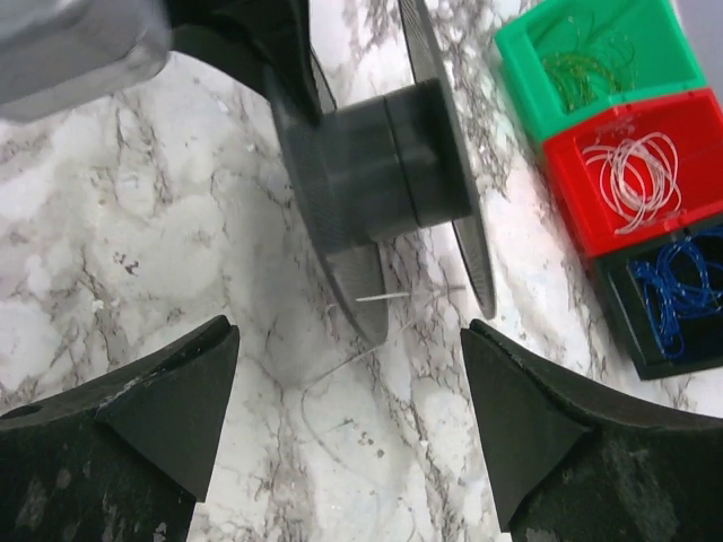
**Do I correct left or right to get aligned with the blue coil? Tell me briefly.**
Relative to the gripper, the blue coil is on the right.

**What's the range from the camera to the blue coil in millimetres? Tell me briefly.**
The blue coil lies at roughly 452mm from the camera.

